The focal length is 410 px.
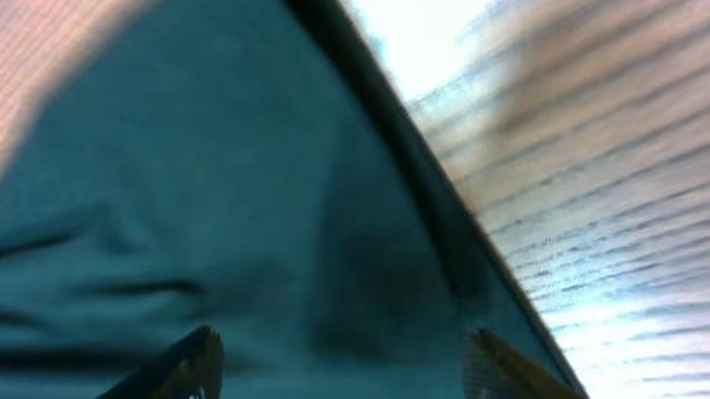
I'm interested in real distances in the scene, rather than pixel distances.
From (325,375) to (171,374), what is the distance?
0.13 meters

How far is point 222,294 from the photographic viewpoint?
0.611 ft

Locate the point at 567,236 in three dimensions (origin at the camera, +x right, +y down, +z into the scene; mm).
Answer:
(68, 12, 133)

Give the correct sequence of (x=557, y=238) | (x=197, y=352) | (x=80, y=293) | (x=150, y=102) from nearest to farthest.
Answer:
(x=197, y=352) < (x=557, y=238) < (x=150, y=102) < (x=80, y=293)

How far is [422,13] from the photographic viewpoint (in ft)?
0.40

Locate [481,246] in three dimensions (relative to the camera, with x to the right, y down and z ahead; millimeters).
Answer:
(44, 16, 142)

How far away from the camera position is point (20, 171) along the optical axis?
0.20 meters

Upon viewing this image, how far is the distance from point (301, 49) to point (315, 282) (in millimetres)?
91

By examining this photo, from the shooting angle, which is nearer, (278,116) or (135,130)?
(278,116)

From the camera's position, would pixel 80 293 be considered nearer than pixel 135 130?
No

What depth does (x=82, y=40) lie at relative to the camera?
157 mm

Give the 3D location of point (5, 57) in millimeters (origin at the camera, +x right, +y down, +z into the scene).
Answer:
(-154, -62, 172)

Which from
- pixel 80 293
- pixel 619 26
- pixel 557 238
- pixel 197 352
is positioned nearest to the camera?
pixel 197 352

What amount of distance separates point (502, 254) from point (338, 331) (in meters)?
0.08

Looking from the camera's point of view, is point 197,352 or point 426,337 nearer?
point 197,352

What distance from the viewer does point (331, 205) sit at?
0.15 metres

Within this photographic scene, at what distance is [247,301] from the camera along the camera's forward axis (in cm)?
18.4

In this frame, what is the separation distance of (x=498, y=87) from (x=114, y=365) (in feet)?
0.84

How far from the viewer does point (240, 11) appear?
13.5 centimetres

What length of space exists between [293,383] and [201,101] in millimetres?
138

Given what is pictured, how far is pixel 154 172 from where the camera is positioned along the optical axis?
171 mm

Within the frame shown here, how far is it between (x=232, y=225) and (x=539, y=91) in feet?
0.41

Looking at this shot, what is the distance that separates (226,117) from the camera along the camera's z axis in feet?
0.50
